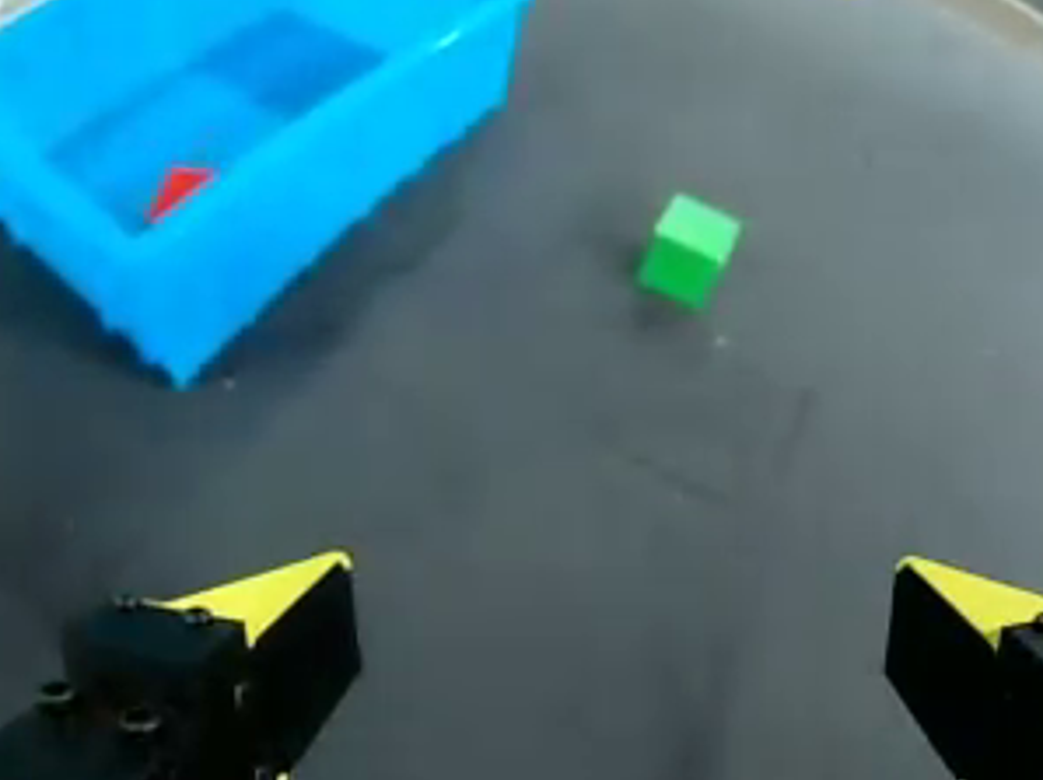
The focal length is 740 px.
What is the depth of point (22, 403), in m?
0.192
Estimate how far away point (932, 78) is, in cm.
56.3
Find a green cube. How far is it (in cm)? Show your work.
Pixel: (687, 253)
Endpoints: (668, 299), (708, 209)
Apparent span = √((708 - 668)² + (299 - 209)²) = 98 px
Physical span ≈ 4.0 cm
Depth = focal length · physical span / apparent span = 740 · 4.0 / 98 = 30.2 cm
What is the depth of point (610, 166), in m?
0.359
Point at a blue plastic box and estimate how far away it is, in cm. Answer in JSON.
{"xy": [299, 50], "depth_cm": 35.4}
